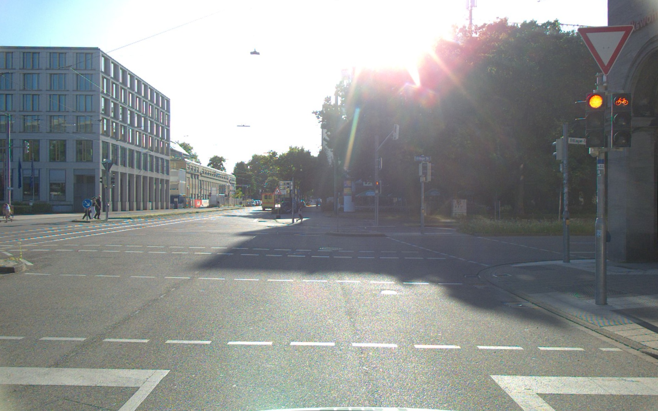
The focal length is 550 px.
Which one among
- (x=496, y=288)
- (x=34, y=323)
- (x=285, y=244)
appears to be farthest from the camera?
(x=285, y=244)

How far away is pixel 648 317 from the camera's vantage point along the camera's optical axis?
7562 millimetres

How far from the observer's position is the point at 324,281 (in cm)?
1129

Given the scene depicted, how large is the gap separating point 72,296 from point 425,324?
18.2 feet

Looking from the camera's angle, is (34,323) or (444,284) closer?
(34,323)

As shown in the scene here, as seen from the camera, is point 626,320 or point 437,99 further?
point 437,99

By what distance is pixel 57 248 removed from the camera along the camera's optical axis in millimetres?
17333

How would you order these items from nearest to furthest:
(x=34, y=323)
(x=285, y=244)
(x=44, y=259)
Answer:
1. (x=34, y=323)
2. (x=44, y=259)
3. (x=285, y=244)

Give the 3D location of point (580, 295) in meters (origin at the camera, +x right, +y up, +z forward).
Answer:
(4.23, -1.53, 9.50)

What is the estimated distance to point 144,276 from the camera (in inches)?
445

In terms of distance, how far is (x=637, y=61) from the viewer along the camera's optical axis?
13.2m

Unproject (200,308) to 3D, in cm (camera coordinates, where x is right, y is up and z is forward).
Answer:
(-197, -149, 811)

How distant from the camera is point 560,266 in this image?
13455 mm

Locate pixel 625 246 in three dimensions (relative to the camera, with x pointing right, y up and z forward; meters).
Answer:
(7.28, -1.05, 13.83)

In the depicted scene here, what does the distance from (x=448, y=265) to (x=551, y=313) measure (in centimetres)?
606

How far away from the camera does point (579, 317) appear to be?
7930mm

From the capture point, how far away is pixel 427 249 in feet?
61.8

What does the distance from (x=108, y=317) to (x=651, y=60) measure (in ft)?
41.9

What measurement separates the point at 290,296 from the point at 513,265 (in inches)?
289

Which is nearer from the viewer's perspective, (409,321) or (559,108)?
(409,321)

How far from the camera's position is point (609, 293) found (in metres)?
9.57

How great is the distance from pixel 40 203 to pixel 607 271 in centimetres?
7516

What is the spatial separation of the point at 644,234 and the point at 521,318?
7636 mm
